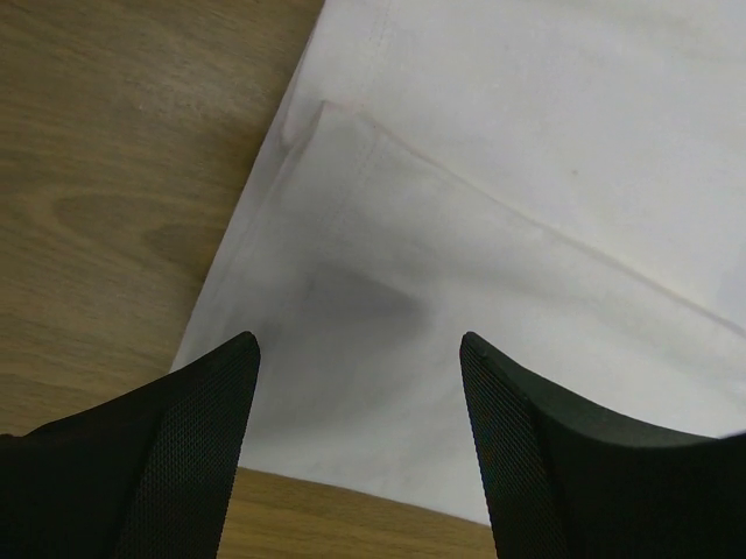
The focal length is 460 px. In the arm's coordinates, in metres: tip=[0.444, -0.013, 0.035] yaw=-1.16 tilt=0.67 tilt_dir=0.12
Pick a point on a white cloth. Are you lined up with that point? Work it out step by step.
White cloth: at (591, 115)
Spot straight below the gripper: (349, 328)
Gap right in the image ≈ 0.084 m
Gap up in the image ≈ 0.073 m
Image right, in the arm's axes = (cos(yaw), sin(yaw)) = (cos(-1.16), sin(-1.16)) = (0.399, -0.917)
Image up, in the arm's axes = (-sin(yaw), cos(yaw)) = (0.917, 0.399)
Move = gap right × image right + gap up × image up = 0.084 × (0.399, -0.917) + 0.073 × (0.917, 0.399) = (0.100, -0.048) m
New position = tip + move = (0.444, -0.013) + (0.100, -0.048) = (0.544, -0.061) m
Distance to move = √(0.100² + (-0.048)²) = 0.111 m
Lined up (within 0.02 m)? 0.111 ≥ 0.02, so no
